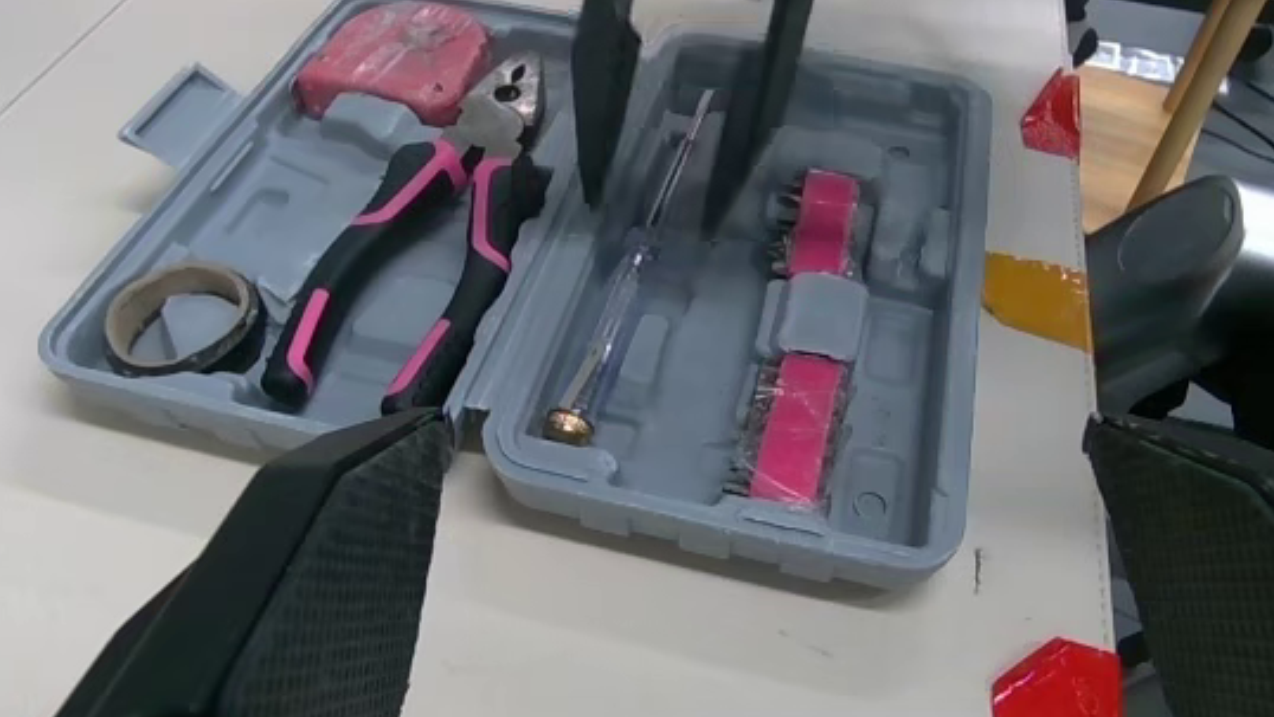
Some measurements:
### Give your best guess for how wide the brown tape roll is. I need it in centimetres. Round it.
4 centimeters

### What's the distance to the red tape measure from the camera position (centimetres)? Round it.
I'd say 34 centimeters.

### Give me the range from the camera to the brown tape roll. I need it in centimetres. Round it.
Around 25 centimeters.

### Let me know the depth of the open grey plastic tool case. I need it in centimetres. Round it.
The camera is 24 centimeters from the open grey plastic tool case.

